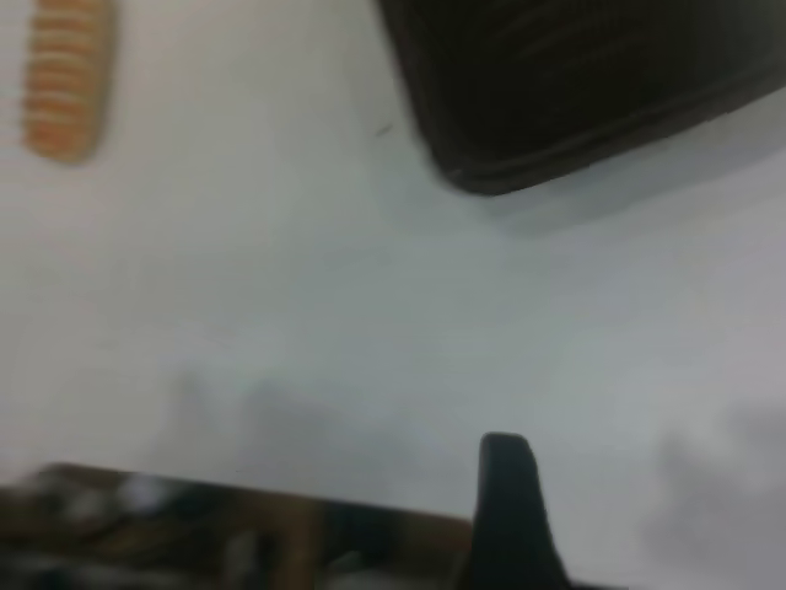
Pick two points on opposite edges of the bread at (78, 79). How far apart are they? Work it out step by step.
Real span ≈ 5.8 cm
Opposite edges: (27, 74), (107, 83)
Span in pixels = √((107 − 27)² + (83 − 74)²) = 81 px
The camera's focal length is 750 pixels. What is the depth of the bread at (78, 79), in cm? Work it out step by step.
Depth = focal length × real span / span in pixels = 750 × 5.8 / 81 = 53.7 cm
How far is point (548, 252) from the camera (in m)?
0.440
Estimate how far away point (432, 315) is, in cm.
45.9
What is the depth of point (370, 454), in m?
0.460
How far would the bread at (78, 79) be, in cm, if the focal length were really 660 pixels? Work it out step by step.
Depth = focal length × real span / span in pixels = 660 × 5.8 / 81 = 47.3 cm
